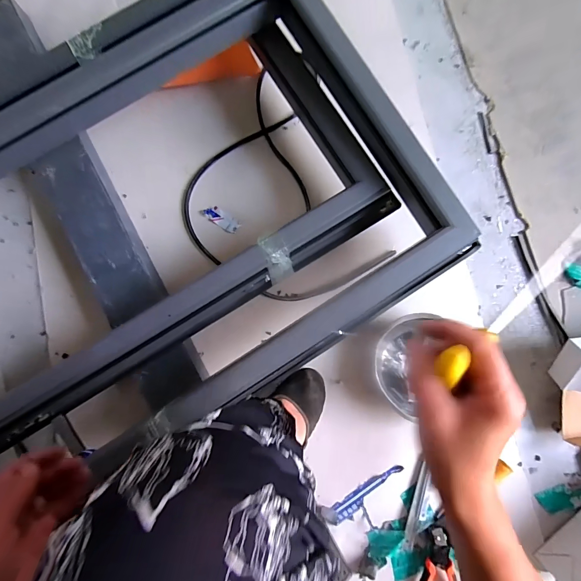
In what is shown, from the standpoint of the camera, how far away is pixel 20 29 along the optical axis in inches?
27.16

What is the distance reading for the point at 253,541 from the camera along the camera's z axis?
146 mm

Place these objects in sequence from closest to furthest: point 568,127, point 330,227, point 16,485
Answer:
point 16,485
point 330,227
point 568,127

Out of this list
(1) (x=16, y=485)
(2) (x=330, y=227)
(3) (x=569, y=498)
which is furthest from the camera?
(3) (x=569, y=498)

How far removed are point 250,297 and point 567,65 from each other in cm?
83.0

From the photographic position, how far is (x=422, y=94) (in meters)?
0.73

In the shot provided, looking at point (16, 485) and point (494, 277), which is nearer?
point (16, 485)

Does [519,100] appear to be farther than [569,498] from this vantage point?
Yes

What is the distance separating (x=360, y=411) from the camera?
661 mm

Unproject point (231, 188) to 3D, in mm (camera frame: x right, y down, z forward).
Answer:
(-115, -200, 692)

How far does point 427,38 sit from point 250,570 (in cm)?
93.7

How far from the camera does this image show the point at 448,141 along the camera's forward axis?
72.0 cm

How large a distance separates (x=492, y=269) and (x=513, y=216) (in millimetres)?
114

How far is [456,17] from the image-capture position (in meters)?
0.75

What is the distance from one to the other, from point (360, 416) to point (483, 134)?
2.029ft

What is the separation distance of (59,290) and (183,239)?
257 mm

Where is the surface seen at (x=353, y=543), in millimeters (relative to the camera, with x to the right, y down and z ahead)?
(111, 446, 619)

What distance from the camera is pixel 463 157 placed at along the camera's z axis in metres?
0.71

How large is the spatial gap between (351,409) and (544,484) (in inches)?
14.54

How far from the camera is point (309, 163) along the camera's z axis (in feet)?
2.30

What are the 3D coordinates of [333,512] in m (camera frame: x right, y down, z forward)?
(0.077, 0.396, 0.625)

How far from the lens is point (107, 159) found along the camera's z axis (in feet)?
2.28

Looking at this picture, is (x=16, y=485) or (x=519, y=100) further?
(x=519, y=100)
